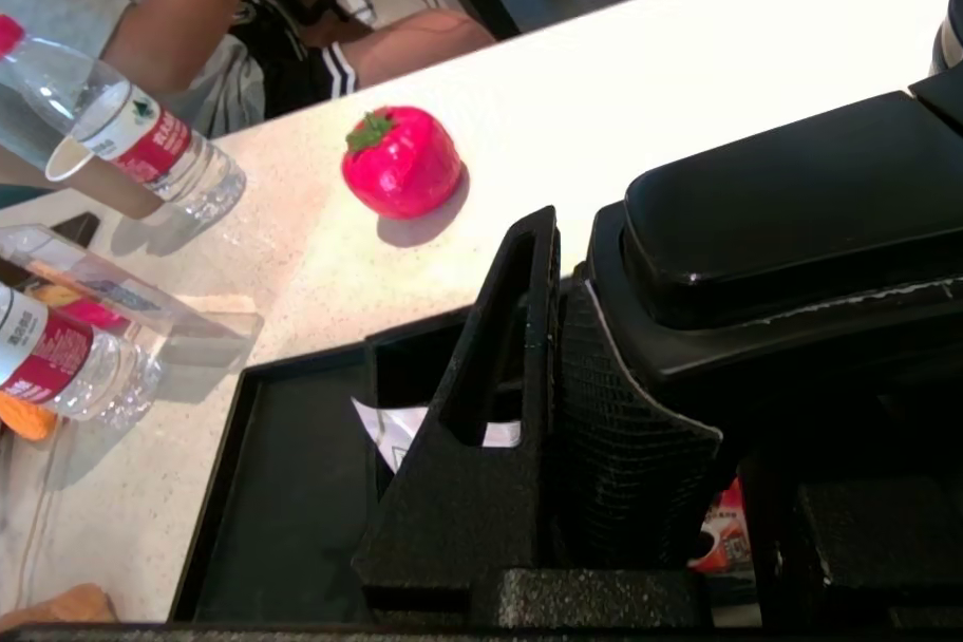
Printed on a clear overhead transparency and flipped over, which side of the paper cup at <77, 168> would the strawberry toy at <401, 163> show up on, right or left?
(A) right
(B) left
B
Asked which side of the strawberry toy at <401, 163> the paper cup at <77, 168> is on, which answer would be the truth, left or right?
(A) right
(B) left
B
